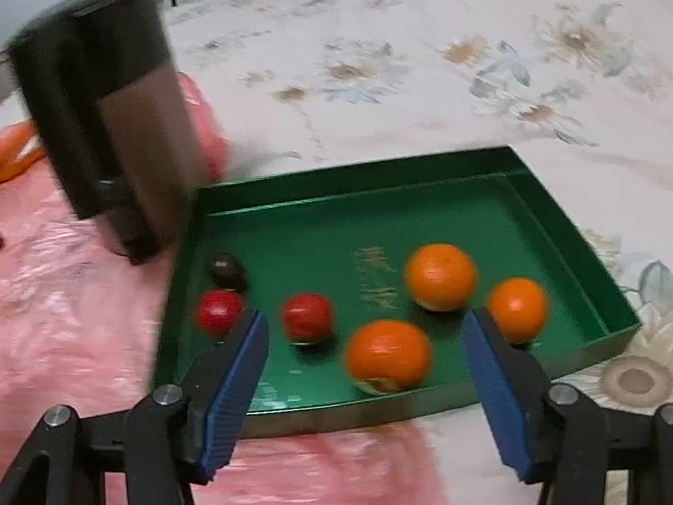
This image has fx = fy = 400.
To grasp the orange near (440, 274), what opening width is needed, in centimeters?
About 4.7 centimeters.

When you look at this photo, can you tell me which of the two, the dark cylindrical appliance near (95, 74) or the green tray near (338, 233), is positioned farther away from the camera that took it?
The green tray.

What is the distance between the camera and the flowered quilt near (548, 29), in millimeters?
About 555 millimeters.

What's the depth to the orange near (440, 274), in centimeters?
About 24.5 centimeters.

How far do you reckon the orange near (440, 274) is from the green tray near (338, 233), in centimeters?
About 11.1 centimeters.

